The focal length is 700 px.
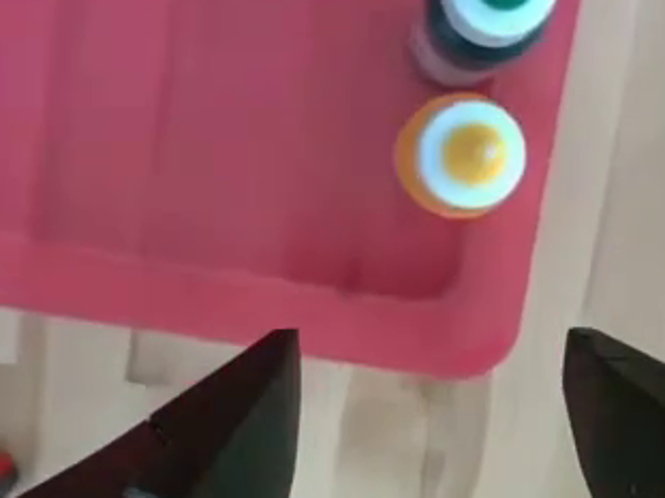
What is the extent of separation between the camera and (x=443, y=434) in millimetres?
280

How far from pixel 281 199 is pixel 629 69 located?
0.471 feet

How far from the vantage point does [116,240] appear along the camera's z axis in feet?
0.909

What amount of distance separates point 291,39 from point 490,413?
0.167 meters

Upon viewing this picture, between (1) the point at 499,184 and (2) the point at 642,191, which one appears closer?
(1) the point at 499,184

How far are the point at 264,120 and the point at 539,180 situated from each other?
0.358 feet

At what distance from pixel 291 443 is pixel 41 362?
218 mm

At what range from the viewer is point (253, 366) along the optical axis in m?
0.092

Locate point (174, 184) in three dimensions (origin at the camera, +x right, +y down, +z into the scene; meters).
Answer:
(-0.060, -0.025, 0.273)

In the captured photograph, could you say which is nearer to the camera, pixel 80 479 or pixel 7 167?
pixel 80 479

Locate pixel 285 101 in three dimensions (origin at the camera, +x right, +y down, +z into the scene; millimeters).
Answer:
(-17, -56, 268)

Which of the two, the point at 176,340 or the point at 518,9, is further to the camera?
the point at 176,340

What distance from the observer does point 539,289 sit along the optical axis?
10.67 inches

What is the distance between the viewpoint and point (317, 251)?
0.898 ft

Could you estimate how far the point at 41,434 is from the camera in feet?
0.944

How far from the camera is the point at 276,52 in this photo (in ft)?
0.872

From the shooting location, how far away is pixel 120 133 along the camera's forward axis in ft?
0.893
